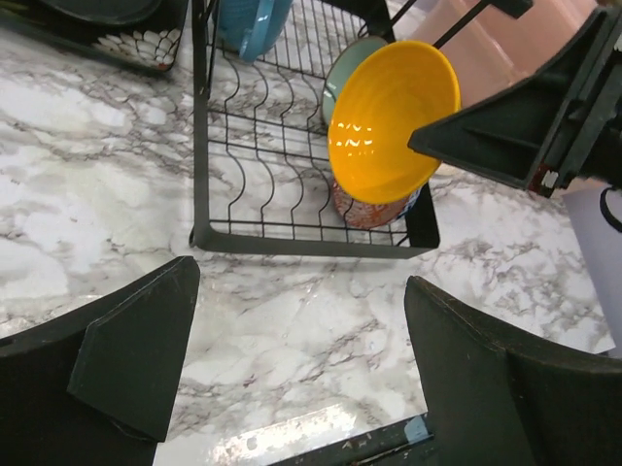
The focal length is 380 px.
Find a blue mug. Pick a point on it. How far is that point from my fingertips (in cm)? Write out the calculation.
Where the fingertips would meet: at (297, 285), depth ≈ 14.9 cm
Blue mug: at (251, 24), depth ≈ 40.8 cm
Ahead = object depth − fingertip depth = 40.8 − 14.9 = 25.9 cm
Right of the fingertips ≈ -6.1 cm
Down from the fingertips ≈ -24.9 cm
Distance = √(ahead² + right² + down²) = √(25.9² + (-6.1)² + (-24.9)²) = 36.4 cm
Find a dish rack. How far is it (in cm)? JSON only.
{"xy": [262, 167], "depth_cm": 45.1}
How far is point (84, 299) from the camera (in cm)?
31.9
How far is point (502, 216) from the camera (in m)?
0.67
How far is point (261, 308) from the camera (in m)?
0.40
